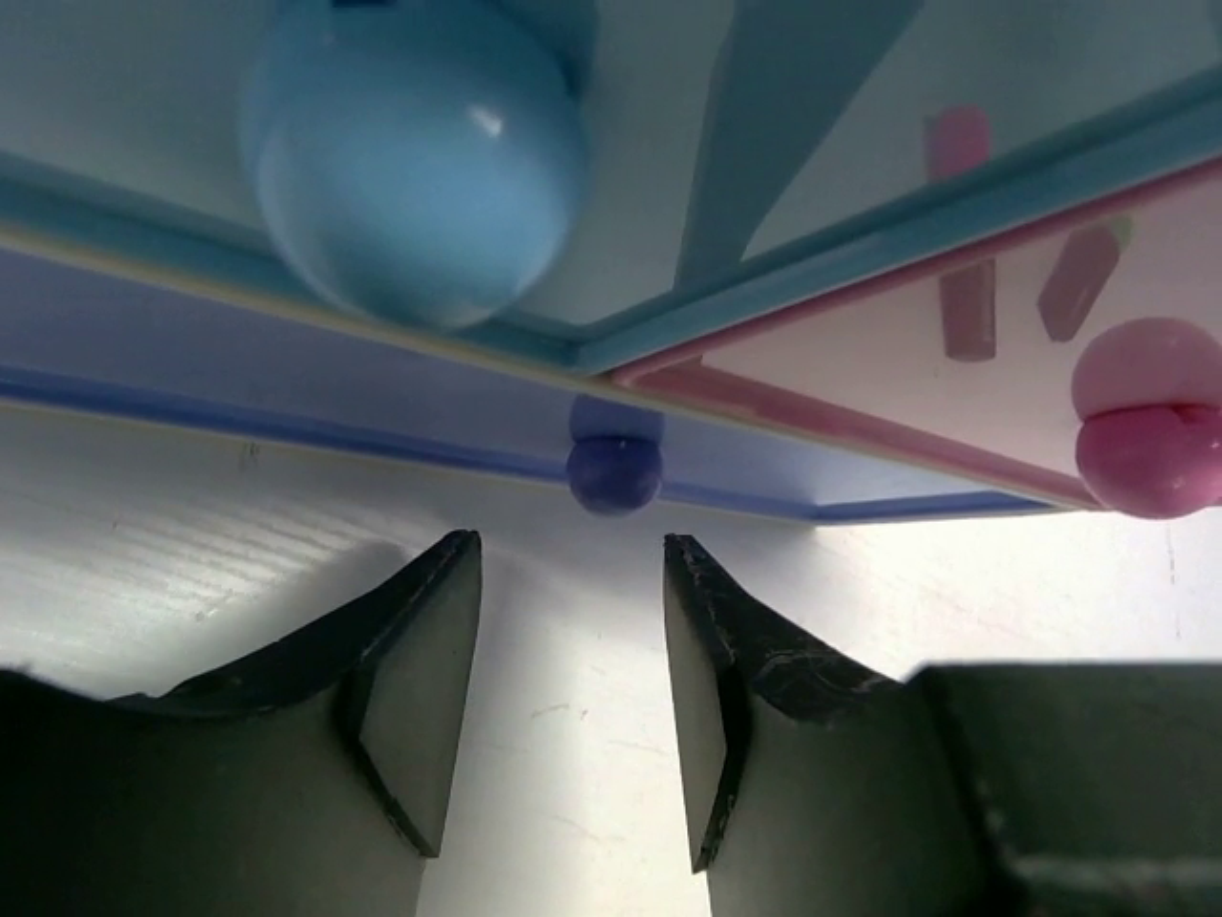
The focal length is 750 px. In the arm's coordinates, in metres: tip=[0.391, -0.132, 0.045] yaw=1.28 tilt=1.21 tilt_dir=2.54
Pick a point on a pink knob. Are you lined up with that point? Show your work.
Pink knob: at (1152, 430)
Spot straight below the gripper: (481, 561)
Gap right in the image ≈ 0.031 m
Gap up in the image ≈ 0.011 m
Image right, in the arm's axes = (cos(yaw), sin(yaw)) = (cos(1.28), sin(1.28)) = (0.287, 0.958)
Image up, in the arm's axes = (-sin(yaw), cos(yaw)) = (-0.958, 0.287)
Move = gap right × image right + gap up × image up = 0.031 × (0.287, 0.958) + 0.011 × (-0.958, 0.287) = (-0.002, 0.033) m
Target = tip + move = (0.391, -0.132) + (-0.002, 0.033) = (0.389, -0.099) m
Distance to move = √((-0.002)² + 0.033²) = 0.033 m
Lined up (within 0.02 m)? 0.033 ≥ 0.02, so no
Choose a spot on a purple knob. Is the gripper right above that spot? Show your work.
Purple knob: at (613, 469)
Spot straight below the gripper: (481, 561)
Gap right in the image ≈ 0.003 m
Gap up in the image ≈ 0.015 m
Image right, in the arm's axes = (cos(yaw), sin(yaw)) = (cos(1.28), sin(1.28)) = (0.287, 0.958)
Image up, in the arm's axes = (-sin(yaw), cos(yaw)) = (-0.958, 0.287)
Move = gap right × image right + gap up × image up = 0.003 × (0.287, 0.958) + 0.015 × (-0.958, 0.287) = (-0.014, 0.007) m
Target = tip + move = (0.391, -0.132) + (-0.014, 0.007) = (0.377, -0.125) m
Distance to move = √((-0.014)² + 0.007²) = 0.016 m
Lined up (within 0.02 m)? 0.016 < 0.02, so yes
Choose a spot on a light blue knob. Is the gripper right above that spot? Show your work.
Light blue knob: at (417, 163)
Spot straight below the gripper: (481, 561)
Gap right in the image ≈ -0.074 m
Gap up in the image ≈ 0.010 m
Image right, in the arm's axes = (cos(yaw), sin(yaw)) = (cos(1.28), sin(1.28)) = (0.287, 0.958)
Image up, in the arm's axes = (-sin(yaw), cos(yaw)) = (-0.958, 0.287)
Move = gap right × image right + gap up × image up = -0.074 × (0.287, 0.958) + 0.010 × (-0.958, 0.287) = (-0.031, -0.068) m
Target = tip + move = (0.391, -0.132) + (-0.031, -0.068) = (0.360, -0.200) m
Distance to move = √((-0.031)² + (-0.068)²) = 0.075 m
Lined up (within 0.02 m)? 0.075 ≥ 0.02, so no
